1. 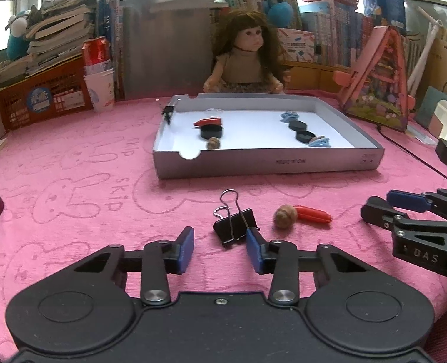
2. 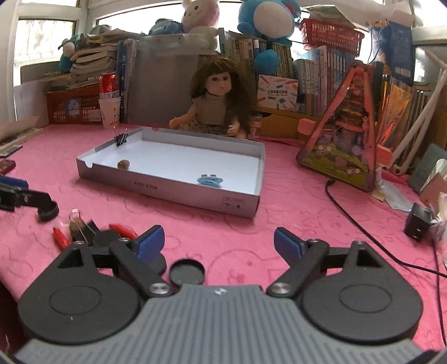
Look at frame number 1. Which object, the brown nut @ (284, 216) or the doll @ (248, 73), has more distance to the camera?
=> Looks like the doll.
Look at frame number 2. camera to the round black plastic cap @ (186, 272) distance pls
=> Estimated at 17.7 centimetres.
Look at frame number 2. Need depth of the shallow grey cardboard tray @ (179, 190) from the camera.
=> Its depth is about 26.5 centimetres.
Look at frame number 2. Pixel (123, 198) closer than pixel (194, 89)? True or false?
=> true
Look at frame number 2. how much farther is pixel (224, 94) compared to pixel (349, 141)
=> Roughly 13.6 centimetres.
